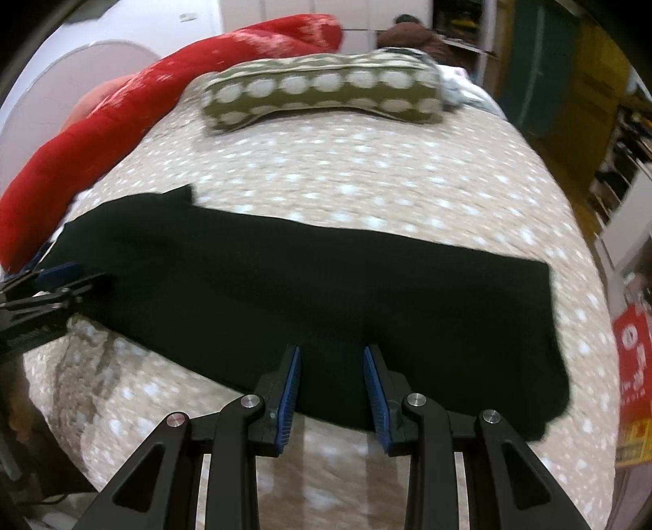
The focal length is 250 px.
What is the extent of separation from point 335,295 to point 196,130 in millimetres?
480

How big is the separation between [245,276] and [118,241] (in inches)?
5.82

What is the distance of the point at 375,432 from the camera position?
11.2cm

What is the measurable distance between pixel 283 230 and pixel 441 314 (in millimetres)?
114

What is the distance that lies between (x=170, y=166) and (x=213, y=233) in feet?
0.79

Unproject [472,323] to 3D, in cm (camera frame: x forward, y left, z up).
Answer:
(12.6, -8.3, -2.0)

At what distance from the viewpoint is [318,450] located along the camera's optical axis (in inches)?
4.27

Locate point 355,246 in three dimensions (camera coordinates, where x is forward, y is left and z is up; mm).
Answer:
(158, -18, 27)

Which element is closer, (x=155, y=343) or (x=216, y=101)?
(x=155, y=343)

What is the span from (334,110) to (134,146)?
455mm

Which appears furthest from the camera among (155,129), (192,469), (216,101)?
(155,129)

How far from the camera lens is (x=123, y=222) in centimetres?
17.3

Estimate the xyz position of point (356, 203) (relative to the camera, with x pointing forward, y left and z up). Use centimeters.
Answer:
(20.0, -2.4, 7.2)

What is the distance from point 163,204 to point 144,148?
1.194 feet

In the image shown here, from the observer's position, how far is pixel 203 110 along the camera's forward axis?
0.966 ft

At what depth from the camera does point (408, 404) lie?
0.07 metres

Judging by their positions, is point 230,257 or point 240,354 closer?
point 240,354

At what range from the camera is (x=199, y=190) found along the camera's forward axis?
235 mm

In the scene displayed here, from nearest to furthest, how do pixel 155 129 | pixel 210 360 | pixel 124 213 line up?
pixel 210 360 < pixel 124 213 < pixel 155 129

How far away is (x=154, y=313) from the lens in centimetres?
14.7

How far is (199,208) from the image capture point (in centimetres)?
18.6

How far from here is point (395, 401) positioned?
3.07 inches
